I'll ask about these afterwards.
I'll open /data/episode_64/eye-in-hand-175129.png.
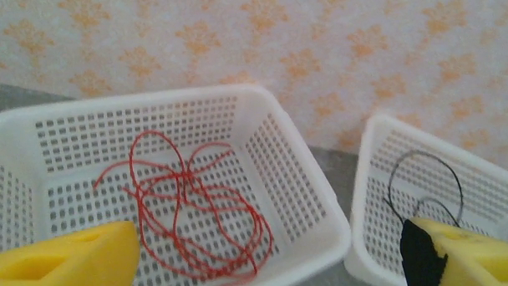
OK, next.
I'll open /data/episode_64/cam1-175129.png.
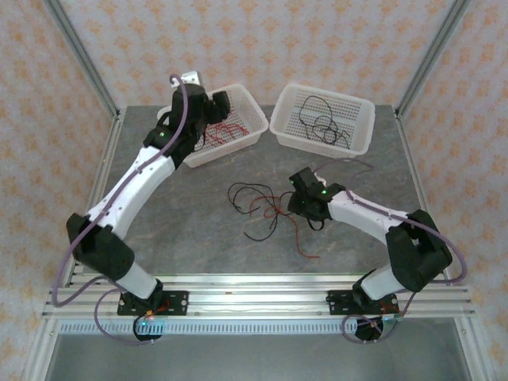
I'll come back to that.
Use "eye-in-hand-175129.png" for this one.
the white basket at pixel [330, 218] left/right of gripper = right
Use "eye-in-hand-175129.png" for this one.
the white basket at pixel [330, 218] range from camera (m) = 0.387
